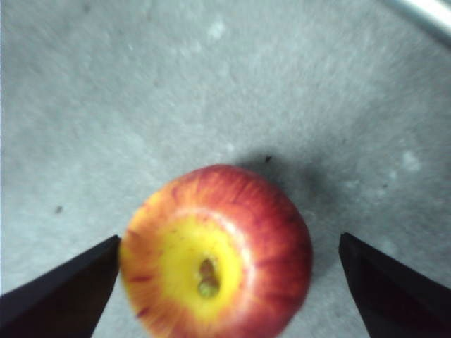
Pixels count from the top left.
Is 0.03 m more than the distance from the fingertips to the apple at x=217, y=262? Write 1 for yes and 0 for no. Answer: 1
